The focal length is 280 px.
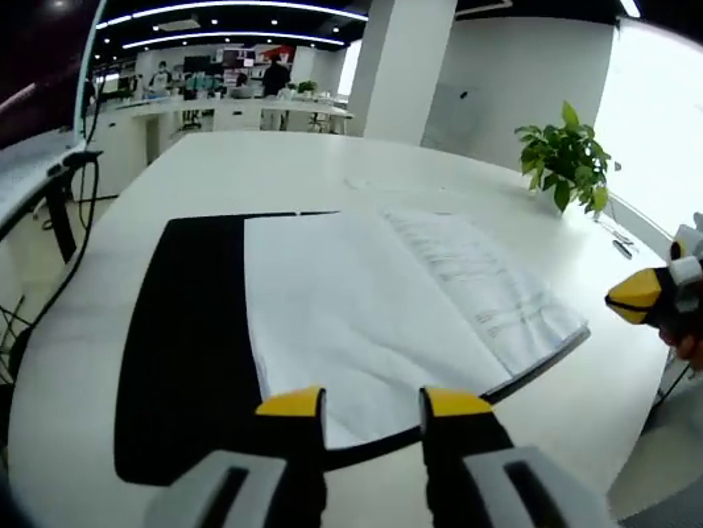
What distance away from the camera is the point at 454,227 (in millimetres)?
418

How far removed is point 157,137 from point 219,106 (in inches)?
45.48

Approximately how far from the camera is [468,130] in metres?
2.876

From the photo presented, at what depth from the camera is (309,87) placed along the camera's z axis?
459.8 cm

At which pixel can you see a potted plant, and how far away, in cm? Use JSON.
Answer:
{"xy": [565, 155], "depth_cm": 64.8}

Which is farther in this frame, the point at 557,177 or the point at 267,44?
the point at 267,44

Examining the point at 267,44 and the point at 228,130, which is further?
the point at 267,44

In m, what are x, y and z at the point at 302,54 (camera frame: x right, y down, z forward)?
(-1.331, -5.161, 5.391)

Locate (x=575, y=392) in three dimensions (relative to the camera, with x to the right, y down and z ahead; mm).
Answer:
(216, 129, 183)

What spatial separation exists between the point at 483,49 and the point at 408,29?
47.75 inches

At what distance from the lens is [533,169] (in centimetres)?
75.9

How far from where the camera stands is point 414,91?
98.86 inches

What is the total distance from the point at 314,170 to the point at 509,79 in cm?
308.6

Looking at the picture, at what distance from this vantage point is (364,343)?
211 mm

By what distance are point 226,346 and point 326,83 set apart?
7.547 meters

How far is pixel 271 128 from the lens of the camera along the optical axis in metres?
4.175

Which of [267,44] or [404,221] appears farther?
[267,44]

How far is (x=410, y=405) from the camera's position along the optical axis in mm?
170
